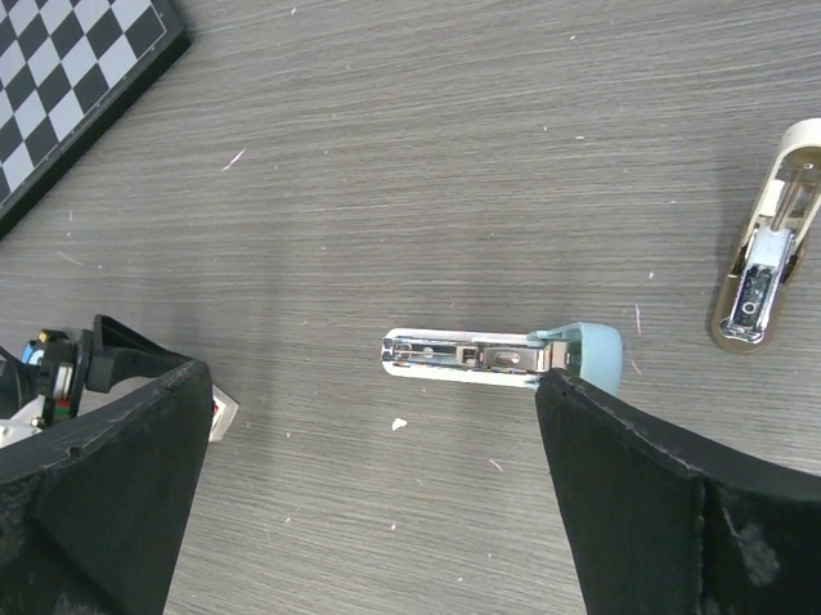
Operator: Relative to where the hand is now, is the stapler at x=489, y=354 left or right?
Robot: Right.
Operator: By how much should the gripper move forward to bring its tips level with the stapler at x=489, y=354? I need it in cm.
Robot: 9.5 centimetres.
